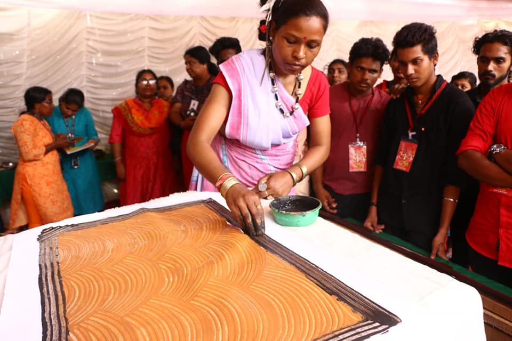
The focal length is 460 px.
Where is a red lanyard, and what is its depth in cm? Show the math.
Location: (362, 114)
Opposite edges: (356, 141), (372, 88)
Apparent size = √((372 − 356)² + (141 − 88)²) = 55 px
Real size ≈ 28.8 cm
Depth = focal length × real size ÷ apparent size = 460 × 28.8 ÷ 55 = 240.9 cm
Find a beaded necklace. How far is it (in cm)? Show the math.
Location: (277, 96)
Opposite edges: (271, 64), (292, 114)
Apparent size = √((292 − 271)² + (114 − 64)²) = 54 px
Real size ≈ 20.7 cm
Depth = focal length × real size ÷ apparent size = 460 × 20.7 ÷ 54 = 176.3 cm
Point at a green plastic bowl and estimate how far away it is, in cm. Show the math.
Location: (295, 210)
Opposite edges: (272, 211), (319, 210)
Apparent size = √((319 − 272)² + (211 − 210)²) = 47 px
Real size ≈ 16.0 cm
Depth = focal length × real size ÷ apparent size = 460 × 16.0 ÷ 47 = 156.6 cm
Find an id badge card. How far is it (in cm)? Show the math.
Location: (405, 154)
Opposite edges: (400, 170), (410, 138)
Apparent size = √((410 − 400)² + (170 − 138)²) = 34 px
Real size ≈ 15.3 cm
Depth = focal length × real size ÷ apparent size = 460 × 15.3 ÷ 34 = 207.0 cm
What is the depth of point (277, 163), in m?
1.828
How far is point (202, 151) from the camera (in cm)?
159.4
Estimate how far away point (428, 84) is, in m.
2.086
